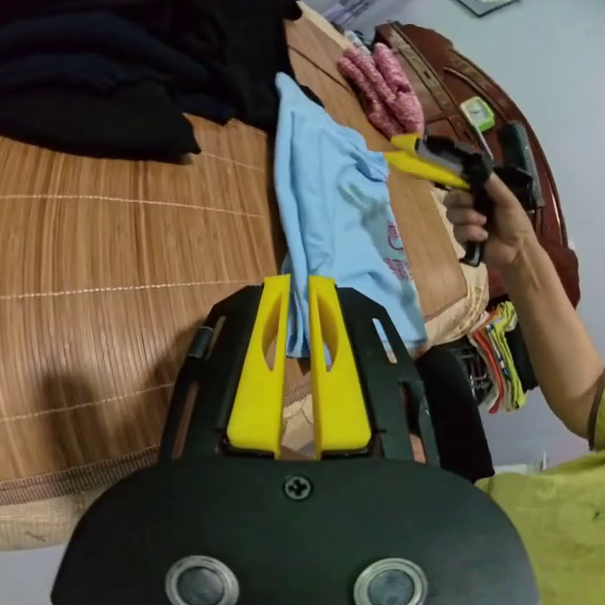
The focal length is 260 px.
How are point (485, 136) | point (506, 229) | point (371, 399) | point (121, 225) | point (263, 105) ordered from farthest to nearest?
point (485, 136) → point (263, 105) → point (506, 229) → point (121, 225) → point (371, 399)

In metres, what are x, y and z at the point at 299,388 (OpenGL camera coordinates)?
(-0.002, -0.083, -0.246)

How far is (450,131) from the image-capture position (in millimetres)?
1115

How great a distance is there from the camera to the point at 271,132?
0.327m

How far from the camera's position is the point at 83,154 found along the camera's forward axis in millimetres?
139

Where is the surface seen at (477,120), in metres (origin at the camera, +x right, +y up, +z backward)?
(0.989, 0.987, -1.035)

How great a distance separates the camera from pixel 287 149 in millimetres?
302

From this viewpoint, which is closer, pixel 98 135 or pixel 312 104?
pixel 98 135

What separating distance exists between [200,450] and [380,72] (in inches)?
40.01

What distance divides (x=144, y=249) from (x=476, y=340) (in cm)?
118.9

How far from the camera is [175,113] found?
0.182 metres

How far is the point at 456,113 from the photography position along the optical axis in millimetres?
1083

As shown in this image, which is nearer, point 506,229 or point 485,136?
point 506,229

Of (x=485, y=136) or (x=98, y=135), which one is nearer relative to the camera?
(x=98, y=135)

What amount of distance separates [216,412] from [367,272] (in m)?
0.332

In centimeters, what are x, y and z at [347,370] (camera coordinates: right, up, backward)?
(1.5, -2.2, -8.2)

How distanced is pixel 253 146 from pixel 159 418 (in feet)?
1.022

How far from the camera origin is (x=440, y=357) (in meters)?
0.539

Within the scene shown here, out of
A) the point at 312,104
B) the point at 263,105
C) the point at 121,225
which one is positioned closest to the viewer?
the point at 121,225

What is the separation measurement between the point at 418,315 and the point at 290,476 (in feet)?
1.542

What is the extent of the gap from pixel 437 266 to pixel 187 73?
0.771 metres

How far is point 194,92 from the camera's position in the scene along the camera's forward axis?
221mm

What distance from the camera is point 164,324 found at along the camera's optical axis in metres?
0.169
